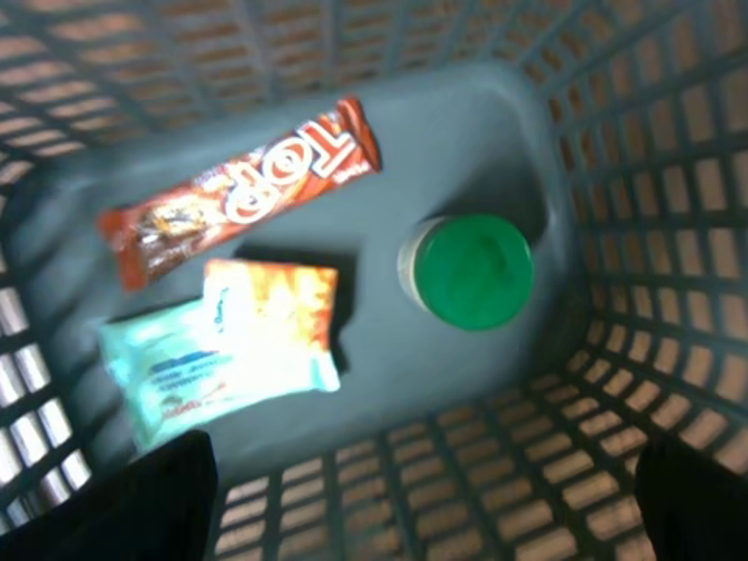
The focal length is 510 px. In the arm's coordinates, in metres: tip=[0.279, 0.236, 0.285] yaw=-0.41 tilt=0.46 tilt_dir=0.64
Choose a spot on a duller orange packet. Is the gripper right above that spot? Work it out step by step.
Duller orange packet: at (158, 232)
Spot straight below the gripper: (330, 306)
Offset right in the picture ≈ -0.107 m
Offset up in the picture ≈ 0.050 m
Picture right, in the arm's axes = (cos(yaw), sin(yaw)) = (cos(-0.41), sin(-0.41)) = (0.917, -0.399)
Picture up, in the arm's axes = (-sin(yaw), cos(yaw)) = (0.399, 0.917)
Move = offset right * picture right + offset up * picture up = -0.107 * (0.917, -0.399) + 0.050 * (0.399, 0.917) = (-0.078, 0.089) m
Target = tip + move = (0.279, 0.236) + (-0.078, 0.089) = (0.201, 0.325) m
Distance to move = sqrt((-0.078)^2 + 0.089^2) = 0.118 m
Lined up (within 0.02 m)? 0.118 >= 0.02, so no
